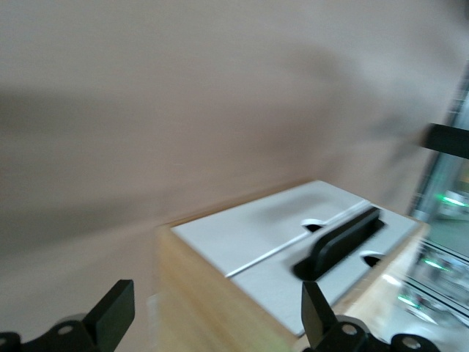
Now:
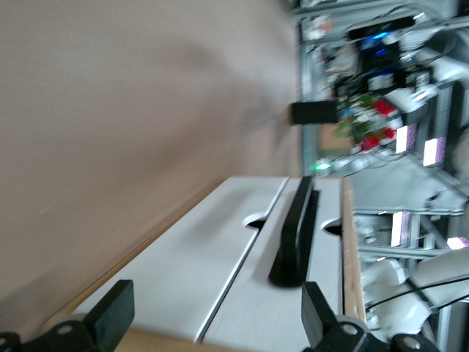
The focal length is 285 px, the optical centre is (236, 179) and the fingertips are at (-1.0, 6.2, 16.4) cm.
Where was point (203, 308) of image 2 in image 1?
[240, 262]
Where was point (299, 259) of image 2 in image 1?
[320, 265]
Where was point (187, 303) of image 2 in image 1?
[233, 254]
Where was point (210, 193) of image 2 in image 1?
[294, 188]
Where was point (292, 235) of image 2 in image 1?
[321, 245]
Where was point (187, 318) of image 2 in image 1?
[228, 263]
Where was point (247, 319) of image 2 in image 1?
[262, 281]
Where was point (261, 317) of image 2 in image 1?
[272, 285]
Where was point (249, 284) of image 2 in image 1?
[277, 264]
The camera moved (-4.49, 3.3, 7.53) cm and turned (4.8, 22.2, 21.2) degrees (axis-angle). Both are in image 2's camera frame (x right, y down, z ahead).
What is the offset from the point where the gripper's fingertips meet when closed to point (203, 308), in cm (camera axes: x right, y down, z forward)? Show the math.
Match in image 1: (240, 262)
Lens distortion: small
Corrected for the turn = (240, 262) rotated by (-4.8, -22.2, -21.2) degrees = (164, 307)
Parallax in x = 164 - 203 = -39 px
Pixels from centre = 164 - 236 = -72 px
Depth = (focal length · move right - pixels from centre · move ahead) / parallax = (285 · (-4.49) - (-72) · 7.53) / (-39) = (-1279.65 - (-542.16)) / (-39) = -737.49 / (-39) = 18.9 cm
Right of the camera = (x - centre x) · depth / focal length = (203 - 236) · 18.9 / 285 = -2.2 cm
Down from the camera = (y - centre y) · depth / focal length = (308 - 179) · 18.9 / 285 = 8.6 cm
From the fingertips = (right, down, depth) - fingertips = (-2.2, 8.6, 18.9) - (-1.0, 6.2, 16.4) = (-1.2, 2.4, 2.5) cm
Between the fingers? no
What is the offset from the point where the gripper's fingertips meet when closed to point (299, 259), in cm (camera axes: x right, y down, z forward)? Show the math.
Match in image 1: (320, 265)
Lens distortion: small
Corrected for the turn = (320, 265) rotated by (-4.8, -22.2, -21.2) degrees = (239, 270)
Parallax in x = 239 - 299 = -60 px
Pixels from centre = 239 - 236 = 3 px
Depth = (focal length · move right - pixels from centre · move ahead) / parallax = (285 · (-4.49) - 3 · 7.53) / (-60) = (-1279.65 - 22.59) / (-60) = -1302.24 / (-60) = 21.7 cm
Right of the camera = (x - centre x) · depth / focal length = (299 - 236) · 21.7 / 285 = 4.8 cm
Down from the camera = (y - centre y) · depth / focal length = (259 - 179) · 21.7 / 285 = 6.1 cm
From the fingertips = (right, down, depth) - fingertips = (4.8, 6.1, 21.7) - (-1.0, 6.2, 16.4) = (5.8, -0.1, 5.3) cm
Between the fingers? no
